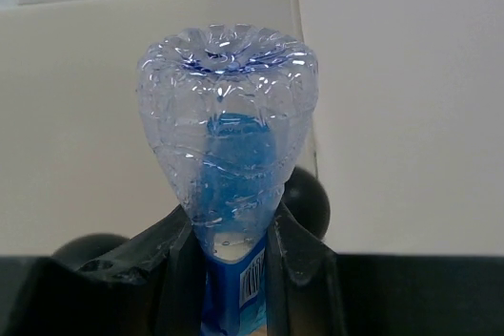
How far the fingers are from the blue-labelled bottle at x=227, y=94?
approximately 6.2 cm
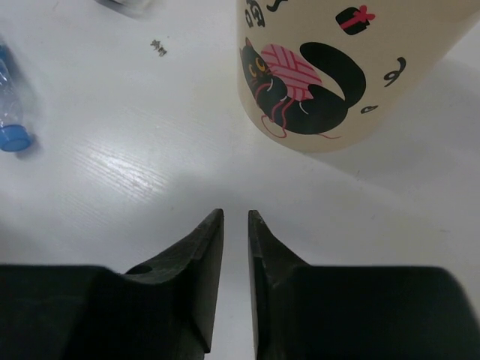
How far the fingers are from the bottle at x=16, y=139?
approximately 33.9 cm
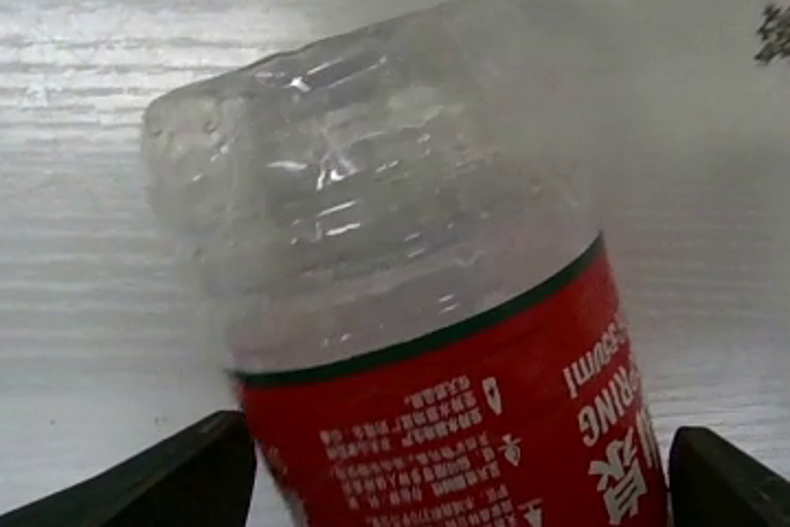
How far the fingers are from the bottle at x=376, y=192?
approximately 4.7 cm
